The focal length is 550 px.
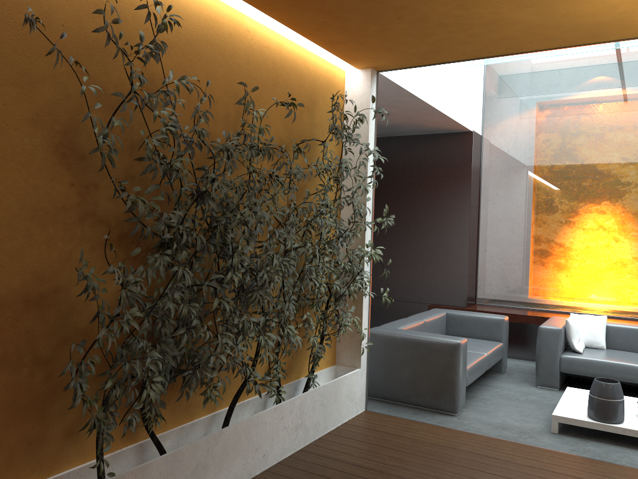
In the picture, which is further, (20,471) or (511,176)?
(511,176)

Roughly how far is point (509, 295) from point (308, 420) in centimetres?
457

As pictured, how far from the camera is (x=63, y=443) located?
262 centimetres

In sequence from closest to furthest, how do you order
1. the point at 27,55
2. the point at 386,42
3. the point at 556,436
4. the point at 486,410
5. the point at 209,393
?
the point at 27,55
the point at 209,393
the point at 386,42
the point at 556,436
the point at 486,410

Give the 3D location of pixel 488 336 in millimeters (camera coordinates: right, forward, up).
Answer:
(1964, 6393, -1121)

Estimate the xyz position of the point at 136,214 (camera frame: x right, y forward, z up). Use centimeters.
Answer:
(-97, 295, 13)

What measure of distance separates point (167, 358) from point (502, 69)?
6.63 metres

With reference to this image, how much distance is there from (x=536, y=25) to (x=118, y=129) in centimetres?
276

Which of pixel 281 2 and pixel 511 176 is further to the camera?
pixel 511 176

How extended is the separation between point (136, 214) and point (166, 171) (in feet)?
1.24

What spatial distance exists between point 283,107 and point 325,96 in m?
0.64

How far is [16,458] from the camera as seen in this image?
7.96 feet

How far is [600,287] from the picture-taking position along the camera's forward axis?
7122 mm

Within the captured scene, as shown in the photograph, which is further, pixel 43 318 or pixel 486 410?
pixel 486 410

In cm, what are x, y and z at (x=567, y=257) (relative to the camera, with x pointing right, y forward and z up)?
(330, 732, -24)

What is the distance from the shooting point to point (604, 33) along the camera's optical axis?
149 inches

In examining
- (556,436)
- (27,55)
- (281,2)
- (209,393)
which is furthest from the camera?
(556,436)

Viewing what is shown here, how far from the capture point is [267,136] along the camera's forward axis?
392 centimetres

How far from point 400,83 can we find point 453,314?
2.84 m

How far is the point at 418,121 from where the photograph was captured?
6.95 m

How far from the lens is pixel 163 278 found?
8.55 ft

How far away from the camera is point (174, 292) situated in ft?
8.55

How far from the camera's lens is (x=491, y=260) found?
7.82 metres
